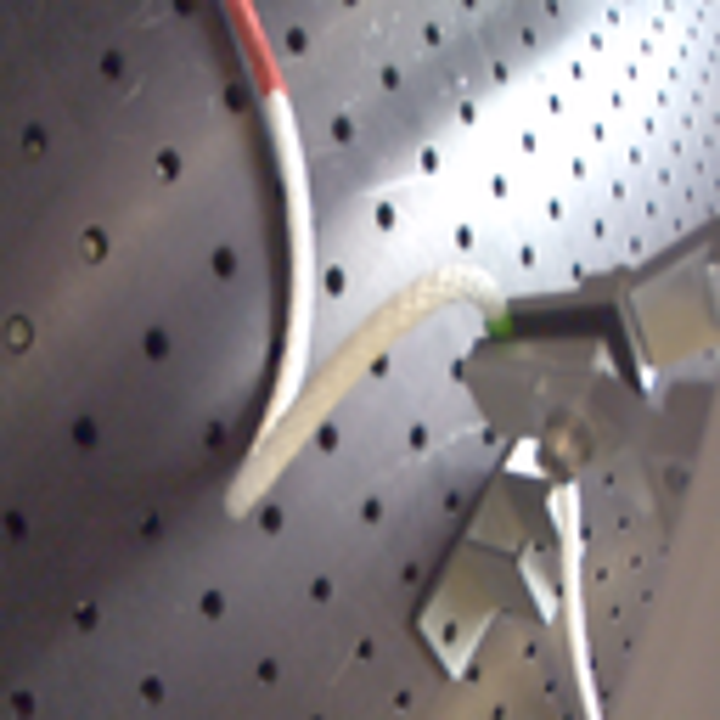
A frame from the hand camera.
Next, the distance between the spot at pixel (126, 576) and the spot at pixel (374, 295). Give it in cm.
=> ~9.6 cm
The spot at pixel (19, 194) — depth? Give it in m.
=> 0.123 m from the camera.
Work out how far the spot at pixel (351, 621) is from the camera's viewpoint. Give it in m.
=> That's 0.182 m.
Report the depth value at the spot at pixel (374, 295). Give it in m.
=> Maybe 0.184 m.
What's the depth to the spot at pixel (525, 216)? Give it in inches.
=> Approximately 8.9 in.
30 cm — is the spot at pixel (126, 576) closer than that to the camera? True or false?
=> true
